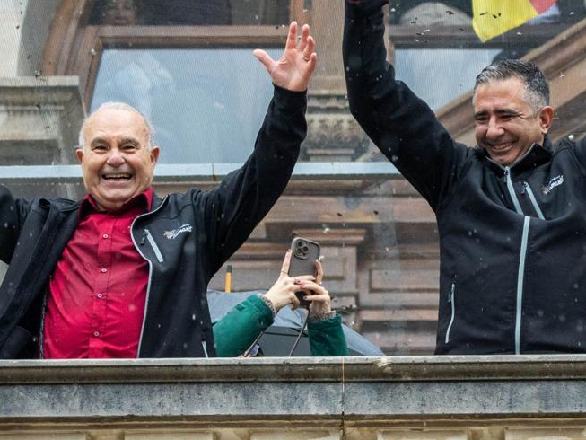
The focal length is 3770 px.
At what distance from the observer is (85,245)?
8773 mm

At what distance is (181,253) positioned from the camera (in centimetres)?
866

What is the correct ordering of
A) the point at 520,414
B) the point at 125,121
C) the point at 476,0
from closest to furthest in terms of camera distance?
the point at 520,414
the point at 125,121
the point at 476,0

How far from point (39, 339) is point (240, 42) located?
228 inches

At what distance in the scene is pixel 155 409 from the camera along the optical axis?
24.7 ft

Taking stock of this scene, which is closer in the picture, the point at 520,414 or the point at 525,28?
the point at 520,414

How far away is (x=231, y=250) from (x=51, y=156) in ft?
16.0

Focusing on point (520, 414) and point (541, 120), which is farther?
point (541, 120)

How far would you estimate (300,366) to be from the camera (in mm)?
7537

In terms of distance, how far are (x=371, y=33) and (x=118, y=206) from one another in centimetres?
73

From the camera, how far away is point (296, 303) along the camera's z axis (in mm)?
9700

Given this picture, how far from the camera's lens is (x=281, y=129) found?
8620mm

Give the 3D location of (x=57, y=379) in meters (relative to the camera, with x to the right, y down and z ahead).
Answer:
(-0.47, 0.32, 7.60)

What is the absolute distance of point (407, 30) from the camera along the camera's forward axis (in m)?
13.8

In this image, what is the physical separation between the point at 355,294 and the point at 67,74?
1365 mm

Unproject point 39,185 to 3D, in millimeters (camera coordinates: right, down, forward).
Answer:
(-914, -125, 13635)

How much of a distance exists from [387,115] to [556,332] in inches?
30.6

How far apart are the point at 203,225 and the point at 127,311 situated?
0.35 metres

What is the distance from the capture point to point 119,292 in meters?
8.60

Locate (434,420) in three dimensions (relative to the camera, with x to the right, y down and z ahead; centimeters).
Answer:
(28, 40, 750)

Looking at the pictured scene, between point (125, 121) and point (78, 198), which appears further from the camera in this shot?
point (78, 198)

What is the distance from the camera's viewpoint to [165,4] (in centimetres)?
1436

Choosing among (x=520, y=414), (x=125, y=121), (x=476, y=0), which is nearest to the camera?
(x=520, y=414)
